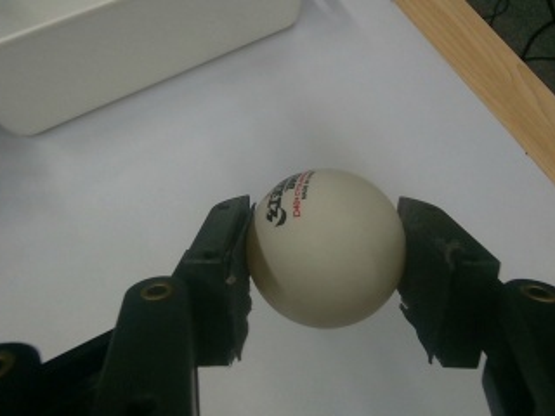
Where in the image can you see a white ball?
[323, 248]

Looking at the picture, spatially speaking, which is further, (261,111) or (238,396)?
(261,111)

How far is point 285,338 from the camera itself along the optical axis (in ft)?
0.865

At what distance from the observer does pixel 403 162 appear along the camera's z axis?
31.7 centimetres

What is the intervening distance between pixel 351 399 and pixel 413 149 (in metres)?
0.204

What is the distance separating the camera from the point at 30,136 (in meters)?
0.299

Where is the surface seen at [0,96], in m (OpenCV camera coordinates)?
(-0.178, -0.072, 0.245)

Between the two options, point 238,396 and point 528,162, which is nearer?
point 238,396

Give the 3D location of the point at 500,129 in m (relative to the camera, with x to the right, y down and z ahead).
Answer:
(0.202, -0.072, 0.336)

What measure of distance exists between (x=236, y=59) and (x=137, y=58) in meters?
0.091

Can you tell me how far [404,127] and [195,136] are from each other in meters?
0.181

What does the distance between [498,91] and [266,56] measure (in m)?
0.234

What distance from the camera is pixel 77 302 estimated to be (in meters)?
0.262

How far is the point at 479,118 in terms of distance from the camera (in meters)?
0.338

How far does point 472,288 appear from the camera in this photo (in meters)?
0.070

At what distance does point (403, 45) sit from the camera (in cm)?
35.9

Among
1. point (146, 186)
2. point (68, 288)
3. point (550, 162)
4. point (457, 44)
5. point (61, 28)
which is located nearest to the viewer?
point (61, 28)

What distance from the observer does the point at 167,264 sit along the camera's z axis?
10.81 inches
